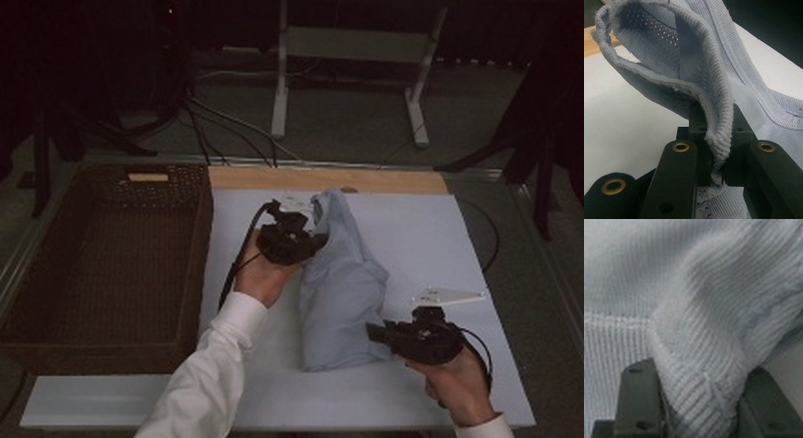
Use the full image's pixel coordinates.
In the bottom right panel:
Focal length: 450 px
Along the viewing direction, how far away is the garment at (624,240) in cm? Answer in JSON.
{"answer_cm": 10.3}
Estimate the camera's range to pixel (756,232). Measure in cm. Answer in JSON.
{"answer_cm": 9.7}
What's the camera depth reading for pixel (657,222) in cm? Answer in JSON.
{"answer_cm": 10.0}
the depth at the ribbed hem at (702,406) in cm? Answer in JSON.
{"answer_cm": 8.5}
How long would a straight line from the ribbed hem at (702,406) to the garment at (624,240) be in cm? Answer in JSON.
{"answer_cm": 4.3}
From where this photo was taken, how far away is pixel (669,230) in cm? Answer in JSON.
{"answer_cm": 10.0}
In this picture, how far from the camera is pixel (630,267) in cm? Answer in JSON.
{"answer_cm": 10.5}
